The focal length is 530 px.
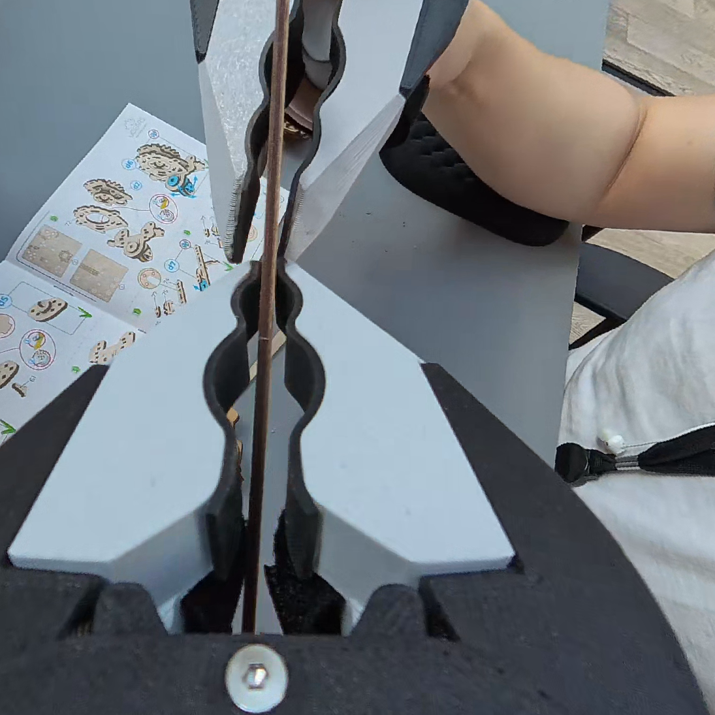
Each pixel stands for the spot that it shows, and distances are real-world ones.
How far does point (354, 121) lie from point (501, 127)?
0.273 meters

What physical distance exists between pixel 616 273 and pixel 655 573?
414mm

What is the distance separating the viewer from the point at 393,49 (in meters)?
0.159

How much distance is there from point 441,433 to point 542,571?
0.023 meters

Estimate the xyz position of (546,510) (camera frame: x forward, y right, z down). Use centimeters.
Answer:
(7.7, 2.4, 2.0)

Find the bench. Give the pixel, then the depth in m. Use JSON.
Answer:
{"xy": [26, 11], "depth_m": 0.341}

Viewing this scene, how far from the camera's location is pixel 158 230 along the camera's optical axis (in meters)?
0.338

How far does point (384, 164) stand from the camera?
1.433 feet

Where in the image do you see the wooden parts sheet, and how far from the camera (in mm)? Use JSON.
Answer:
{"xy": [276, 106], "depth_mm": 119}

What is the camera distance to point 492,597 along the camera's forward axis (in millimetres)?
66

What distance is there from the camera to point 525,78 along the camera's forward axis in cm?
37.0

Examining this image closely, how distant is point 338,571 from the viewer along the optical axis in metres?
0.074

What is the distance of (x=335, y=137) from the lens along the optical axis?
15.3cm

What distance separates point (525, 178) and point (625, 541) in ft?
0.867

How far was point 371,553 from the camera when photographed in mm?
69

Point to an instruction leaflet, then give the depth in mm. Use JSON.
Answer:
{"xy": [26, 336], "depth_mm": 281}

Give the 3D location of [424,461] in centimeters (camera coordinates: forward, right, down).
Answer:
(8.1, 0.9, 1.5)
